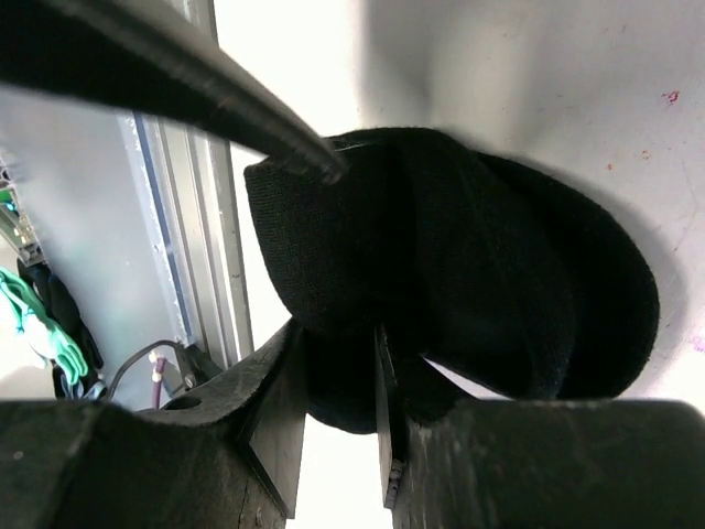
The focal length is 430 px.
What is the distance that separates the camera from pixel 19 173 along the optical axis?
0.521m

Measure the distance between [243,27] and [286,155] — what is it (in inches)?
4.51

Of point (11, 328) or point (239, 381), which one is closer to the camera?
point (239, 381)

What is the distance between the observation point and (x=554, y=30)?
0.093 m

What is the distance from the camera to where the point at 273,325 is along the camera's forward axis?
0.239 metres

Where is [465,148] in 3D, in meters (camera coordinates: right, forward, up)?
(0.026, 0.110, 0.029)

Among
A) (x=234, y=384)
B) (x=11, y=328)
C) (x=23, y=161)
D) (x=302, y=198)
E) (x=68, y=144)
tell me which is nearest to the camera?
(x=234, y=384)

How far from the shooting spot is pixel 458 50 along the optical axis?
0.109m

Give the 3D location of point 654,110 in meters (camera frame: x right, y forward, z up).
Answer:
(0.060, 0.088, 0.031)

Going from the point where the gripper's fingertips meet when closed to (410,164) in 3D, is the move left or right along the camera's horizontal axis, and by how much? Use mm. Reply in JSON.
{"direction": "right", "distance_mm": 19}

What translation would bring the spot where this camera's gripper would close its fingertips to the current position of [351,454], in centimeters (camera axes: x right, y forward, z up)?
(0.0, 9.3, -9.0)

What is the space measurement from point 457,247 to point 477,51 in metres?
0.049

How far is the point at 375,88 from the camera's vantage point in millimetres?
131

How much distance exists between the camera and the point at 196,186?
229mm

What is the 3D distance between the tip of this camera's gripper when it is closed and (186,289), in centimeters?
18.9

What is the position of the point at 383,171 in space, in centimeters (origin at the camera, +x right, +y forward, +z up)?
(0.6, 12.1, 2.5)

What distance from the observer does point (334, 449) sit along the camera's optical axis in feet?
0.834

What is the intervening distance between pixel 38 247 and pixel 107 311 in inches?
9.34

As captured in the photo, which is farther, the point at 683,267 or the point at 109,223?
the point at 109,223

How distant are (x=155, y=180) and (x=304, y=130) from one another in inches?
8.55

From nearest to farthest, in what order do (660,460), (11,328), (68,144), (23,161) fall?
(660,460)
(68,144)
(23,161)
(11,328)

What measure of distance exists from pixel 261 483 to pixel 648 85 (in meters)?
0.103

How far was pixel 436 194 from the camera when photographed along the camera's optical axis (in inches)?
4.46

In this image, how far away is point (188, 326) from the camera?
328 mm

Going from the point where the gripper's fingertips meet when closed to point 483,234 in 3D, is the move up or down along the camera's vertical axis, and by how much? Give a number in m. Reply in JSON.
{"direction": "up", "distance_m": 0.025}

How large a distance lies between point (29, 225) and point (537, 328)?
74.0 cm

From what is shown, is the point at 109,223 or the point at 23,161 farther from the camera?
the point at 23,161
